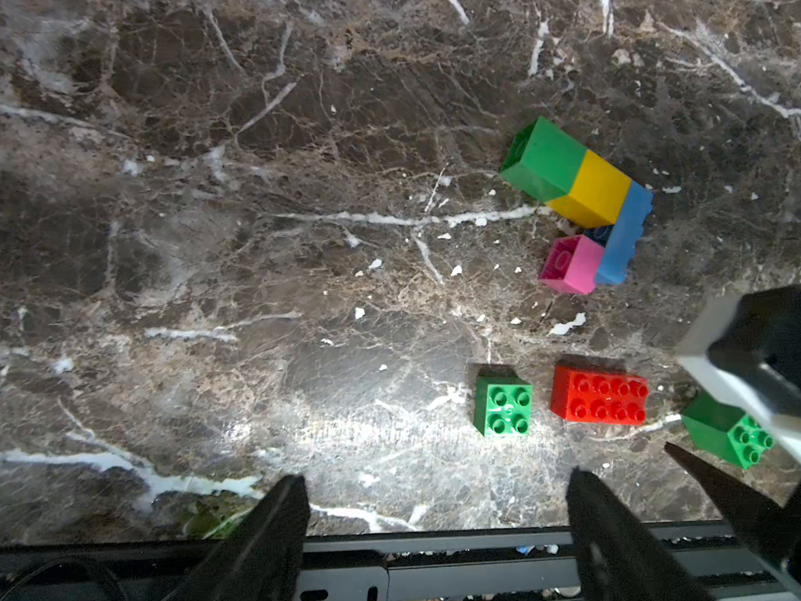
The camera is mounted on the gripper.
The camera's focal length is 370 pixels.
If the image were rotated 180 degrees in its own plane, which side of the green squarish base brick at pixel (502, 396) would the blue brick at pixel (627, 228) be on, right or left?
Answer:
left
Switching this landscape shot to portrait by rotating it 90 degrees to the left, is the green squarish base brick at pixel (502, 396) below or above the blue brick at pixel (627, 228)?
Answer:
below
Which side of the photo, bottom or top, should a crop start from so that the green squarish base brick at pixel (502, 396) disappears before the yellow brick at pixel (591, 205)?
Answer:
bottom
